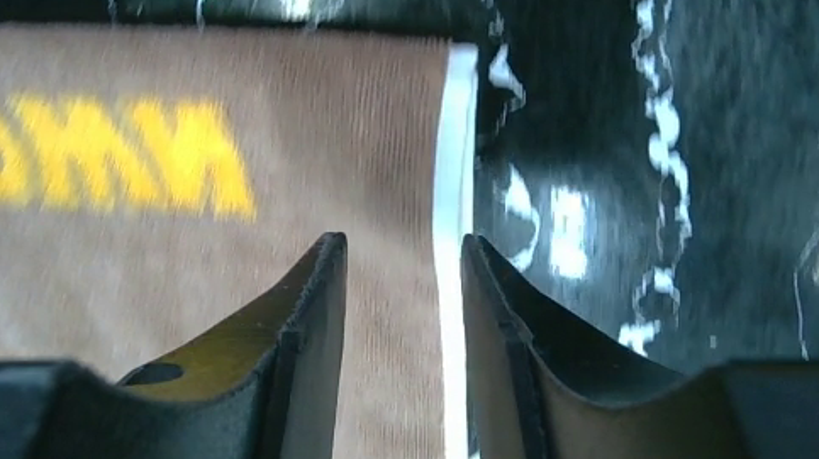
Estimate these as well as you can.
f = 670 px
The off-center distance of the towel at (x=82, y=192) from the gripper centerline is 9.1 cm to the left.
The remaining forward travel before the fingers are even with the towel is 3.3 cm.
